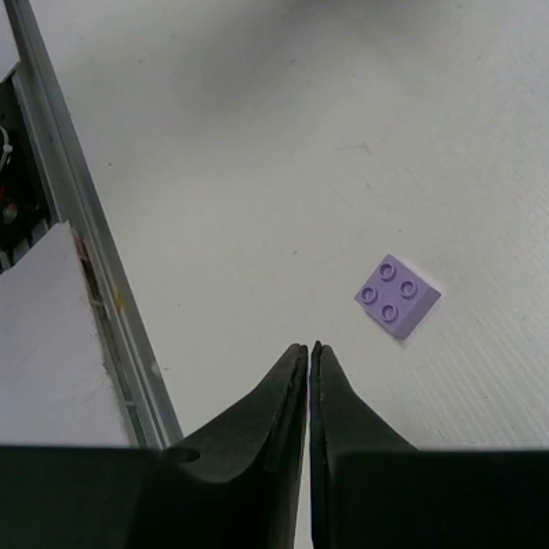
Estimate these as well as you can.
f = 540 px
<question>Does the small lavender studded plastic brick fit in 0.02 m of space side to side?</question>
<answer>Nope</answer>
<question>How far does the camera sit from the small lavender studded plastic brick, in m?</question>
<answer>0.286</answer>
